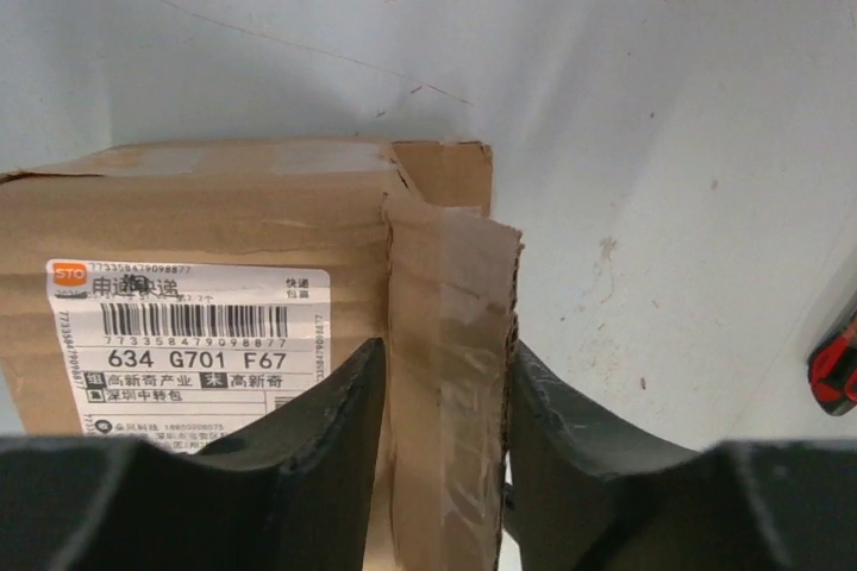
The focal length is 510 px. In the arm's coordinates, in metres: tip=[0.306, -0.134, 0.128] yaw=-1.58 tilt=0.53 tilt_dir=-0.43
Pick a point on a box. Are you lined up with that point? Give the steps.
Box: pixel (133, 250)
Going straight down, the gripper lands at: (442, 347)
Error right in the image ~ -0.079 m
Error up in the image ~ 0.032 m
Image right, in the arm's axes = (cos(yaw), sin(yaw)) = (cos(-1.58), sin(-1.58)) = (-0.009, -1.000)
Image up, in the arm's axes = (-sin(yaw), cos(yaw)) = (1.000, -0.009)
Move = error right * image right + error up * image up = -0.079 * (-0.009, -1.000) + 0.032 * (1.000, -0.009) = (0.033, 0.079) m
Goal = tip + move = (0.306, -0.134) + (0.033, 0.079) = (0.339, -0.055) m
Distance to move = sqrt(0.033**2 + 0.079**2) = 0.086 m
Lined up (within 0.02 m)? 0.086 >= 0.02, so no
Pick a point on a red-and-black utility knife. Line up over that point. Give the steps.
Red-and-black utility knife: pixel (852, 359)
Going straight down, the gripper lands at: (442, 347)
Error right in the image ~ 0.309 m
Error up in the image ~ -0.107 m
Image right, in the arm's axes = (cos(yaw), sin(yaw)) = (cos(-1.58), sin(-1.58)) = (-0.009, -1.000)
Image up, in the arm's axes = (-sin(yaw), cos(yaw)) = (1.000, -0.009)
Move = error right * image right + error up * image up = 0.309 * (-0.009, -1.000) + (-0.107) * (1.000, -0.009) = (-0.110, -0.308) m
Goal = tip + move = (0.306, -0.134) + (-0.110, -0.308) = (0.196, -0.442) m
Distance to move = sqrt((-0.110)**2 + (-0.308)**2) = 0.327 m
Already lined up (within 0.02 m)? 0.327 >= 0.02, so no
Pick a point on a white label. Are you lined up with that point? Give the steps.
White label: pixel (193, 342)
Going straight down, the gripper lands at: (442, 347)
Error right in the image ~ -0.068 m
Error up in the image ~ 0.007 m
Image right, in the arm's axes = (cos(yaw), sin(yaw)) = (cos(-1.58), sin(-1.58)) = (-0.009, -1.000)
Image up, in the arm's axes = (-sin(yaw), cos(yaw)) = (1.000, -0.009)
Move = error right * image right + error up * image up = -0.068 * (-0.009, -1.000) + 0.007 * (1.000, -0.009) = (0.008, 0.068) m
Goal = tip + move = (0.306, -0.134) + (0.008, 0.068) = (0.314, -0.066) m
Distance to move = sqrt(0.008**2 + 0.068**2) = 0.068 m
Lined up (within 0.02 m)? 0.068 >= 0.02, so no
